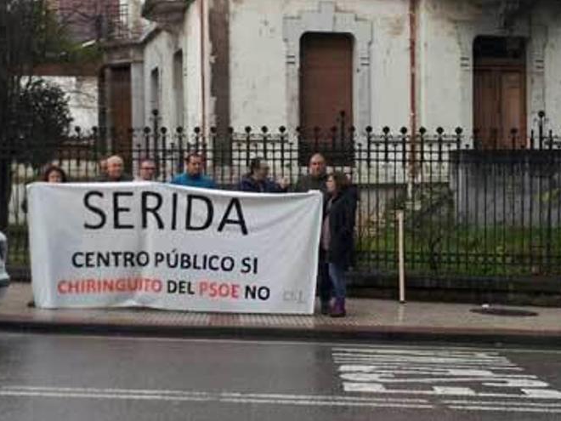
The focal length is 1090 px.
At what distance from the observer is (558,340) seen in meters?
12.1

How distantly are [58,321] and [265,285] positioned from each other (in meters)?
2.48

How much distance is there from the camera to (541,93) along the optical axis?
24.1 meters

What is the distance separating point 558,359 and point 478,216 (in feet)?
15.1

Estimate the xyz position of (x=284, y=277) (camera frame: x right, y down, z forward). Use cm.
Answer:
(4, 79, 1279)

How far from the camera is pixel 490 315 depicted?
13.5 metres

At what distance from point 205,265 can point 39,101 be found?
1017 centimetres

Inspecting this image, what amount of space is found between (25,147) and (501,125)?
479 inches

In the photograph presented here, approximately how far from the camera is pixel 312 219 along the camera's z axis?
42.1 feet

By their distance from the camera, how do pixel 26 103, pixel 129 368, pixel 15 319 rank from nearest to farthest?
pixel 129 368, pixel 15 319, pixel 26 103

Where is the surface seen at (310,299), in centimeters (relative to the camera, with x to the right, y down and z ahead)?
(36, 105, 1286)

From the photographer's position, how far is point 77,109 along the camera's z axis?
39.8 meters

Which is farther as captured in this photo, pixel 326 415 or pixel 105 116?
pixel 105 116

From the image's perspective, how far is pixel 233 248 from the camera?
1276 centimetres

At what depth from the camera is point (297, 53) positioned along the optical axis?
22.7 meters

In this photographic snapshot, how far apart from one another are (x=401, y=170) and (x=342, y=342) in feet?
22.6

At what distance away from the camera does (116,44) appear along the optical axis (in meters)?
30.9

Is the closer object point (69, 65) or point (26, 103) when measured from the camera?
point (26, 103)

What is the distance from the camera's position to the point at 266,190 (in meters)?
13.2

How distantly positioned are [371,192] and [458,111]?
21.3 ft

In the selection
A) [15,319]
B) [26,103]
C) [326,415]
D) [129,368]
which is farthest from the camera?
[26,103]

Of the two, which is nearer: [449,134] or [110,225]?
[110,225]

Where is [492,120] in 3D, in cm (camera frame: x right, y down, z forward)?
(472, -201, 2434)
